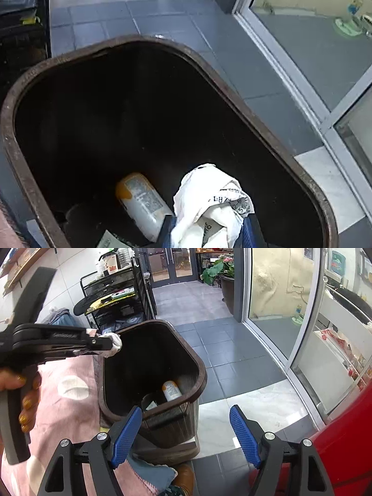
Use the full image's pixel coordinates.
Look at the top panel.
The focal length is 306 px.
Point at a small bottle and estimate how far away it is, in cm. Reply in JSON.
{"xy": [141, 205], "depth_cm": 45.7}
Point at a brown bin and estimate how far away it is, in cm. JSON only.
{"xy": [23, 92], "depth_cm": 22.2}
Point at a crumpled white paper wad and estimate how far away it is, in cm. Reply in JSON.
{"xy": [211, 240], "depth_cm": 10.7}
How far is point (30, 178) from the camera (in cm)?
18.7
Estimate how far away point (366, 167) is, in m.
1.13
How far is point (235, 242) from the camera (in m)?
0.11
